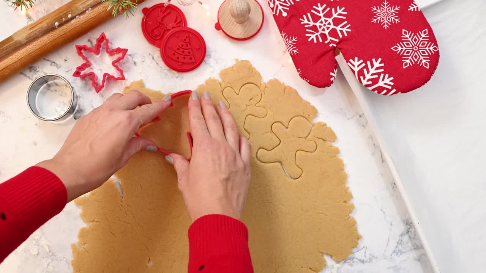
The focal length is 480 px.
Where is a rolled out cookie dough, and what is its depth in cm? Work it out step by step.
Pixel: (270, 193)
Endpoints: (79, 230), (342, 160)
Span in the image = √((342 - 79)² + (230 - 160)²) = 272 px
Real span ≈ 40.9 cm
Depth = focal length × real span / span in the image = 480 × 40.9 / 272 = 72.2 cm
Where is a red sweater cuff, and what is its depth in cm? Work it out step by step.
Pixel: (218, 245)
Endpoints: (189, 236), (250, 255)
Span in the image = √((250 - 189)² + (255 - 236)²) = 64 px
Real span ≈ 7.6 cm
Depth = focal length × real span / span in the image = 480 × 7.6 / 64 = 57.0 cm
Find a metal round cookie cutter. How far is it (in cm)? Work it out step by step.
Pixel: (51, 98)
Endpoints: (29, 88), (75, 108)
Span in the image = √((75 - 29)² + (108 - 88)²) = 50 px
Real span ≈ 7.8 cm
Depth = focal length × real span / span in the image = 480 × 7.8 / 50 = 74.9 cm
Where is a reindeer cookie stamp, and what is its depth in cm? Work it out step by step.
Pixel: (161, 22)
Endpoints: (143, 34), (180, 10)
Span in the image = √((180 - 143)² + (34 - 10)²) = 44 px
Real span ≈ 6.9 cm
Depth = focal length × real span / span in the image = 480 × 6.9 / 44 = 75.3 cm
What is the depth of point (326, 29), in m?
0.718
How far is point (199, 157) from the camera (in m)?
0.654
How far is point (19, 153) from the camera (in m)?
0.738
